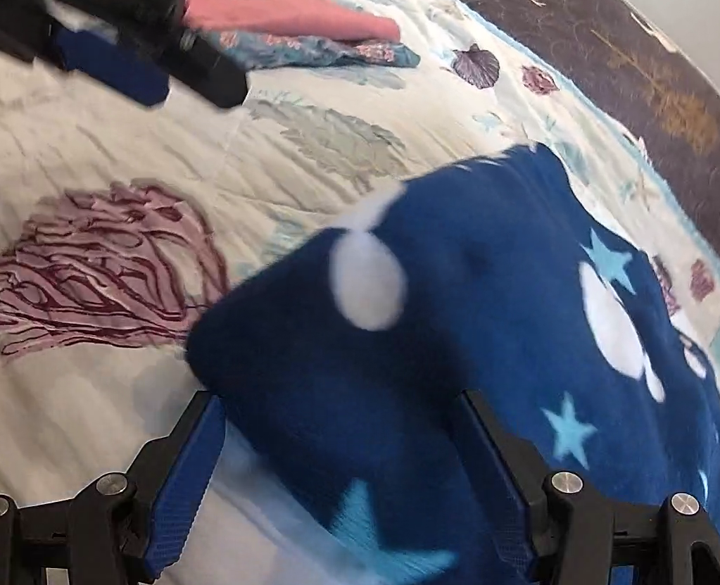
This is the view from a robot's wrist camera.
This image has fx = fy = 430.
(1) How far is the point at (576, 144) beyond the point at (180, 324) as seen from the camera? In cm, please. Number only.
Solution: 56.3
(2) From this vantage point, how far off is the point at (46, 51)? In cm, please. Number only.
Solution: 10.1
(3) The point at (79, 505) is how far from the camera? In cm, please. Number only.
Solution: 6.0
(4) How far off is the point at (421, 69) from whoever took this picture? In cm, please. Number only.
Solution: 44.2
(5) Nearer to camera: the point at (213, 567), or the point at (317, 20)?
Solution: point at (213, 567)
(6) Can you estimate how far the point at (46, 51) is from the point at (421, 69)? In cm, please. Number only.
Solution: 42.0
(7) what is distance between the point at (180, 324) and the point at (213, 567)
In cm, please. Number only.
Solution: 7.7
